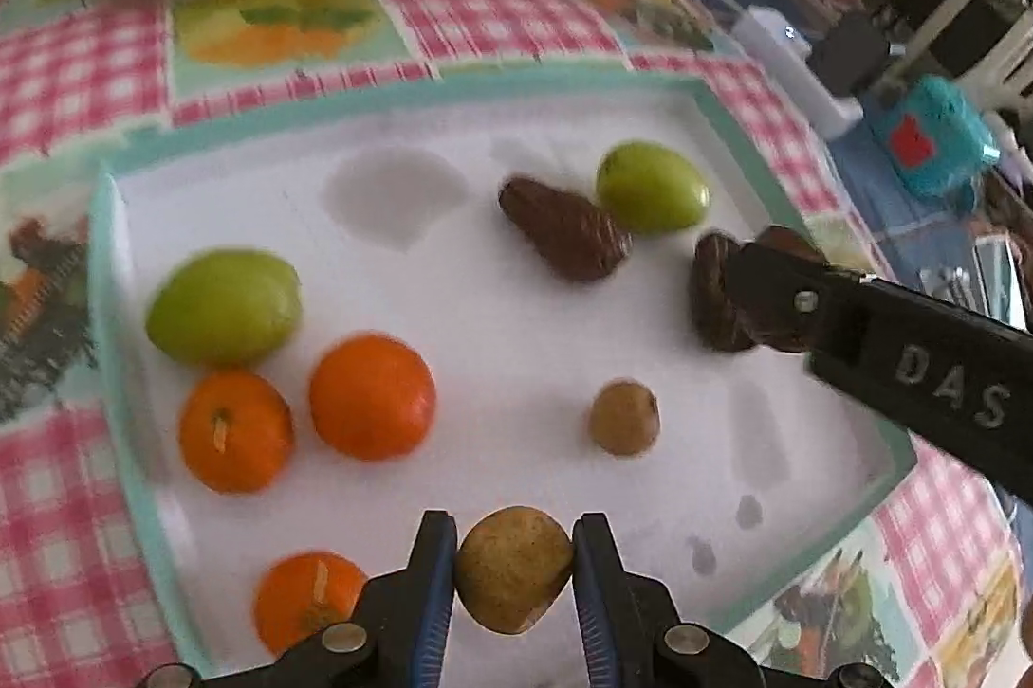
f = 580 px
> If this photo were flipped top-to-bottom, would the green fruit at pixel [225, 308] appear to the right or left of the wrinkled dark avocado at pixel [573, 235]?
Left
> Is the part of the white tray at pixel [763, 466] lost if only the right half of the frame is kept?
No
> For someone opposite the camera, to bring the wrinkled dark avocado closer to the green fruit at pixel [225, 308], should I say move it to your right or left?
Right
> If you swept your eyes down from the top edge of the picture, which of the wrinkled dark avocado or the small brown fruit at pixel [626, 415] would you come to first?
The wrinkled dark avocado
